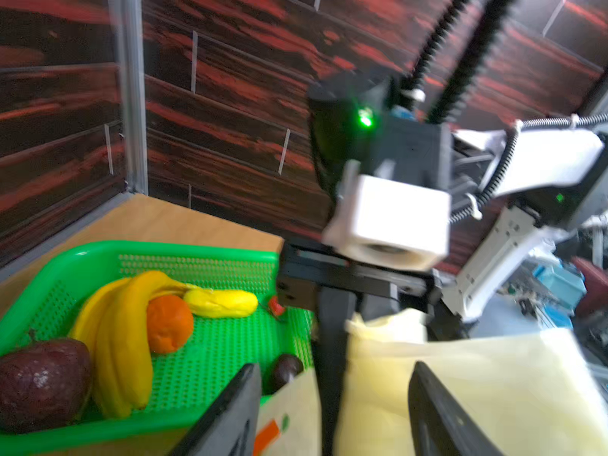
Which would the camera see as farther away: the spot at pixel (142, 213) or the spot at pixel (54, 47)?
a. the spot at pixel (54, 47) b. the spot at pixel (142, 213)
b.
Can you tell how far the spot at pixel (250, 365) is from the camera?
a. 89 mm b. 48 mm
a.
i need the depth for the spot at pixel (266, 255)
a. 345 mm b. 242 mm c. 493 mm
c.
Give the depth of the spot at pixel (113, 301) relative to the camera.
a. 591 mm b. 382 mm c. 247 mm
b.
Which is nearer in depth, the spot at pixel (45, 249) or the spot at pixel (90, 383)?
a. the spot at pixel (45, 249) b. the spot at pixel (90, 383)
b.
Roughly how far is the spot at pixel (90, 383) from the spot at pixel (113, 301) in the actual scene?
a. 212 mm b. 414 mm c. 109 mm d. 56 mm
c.
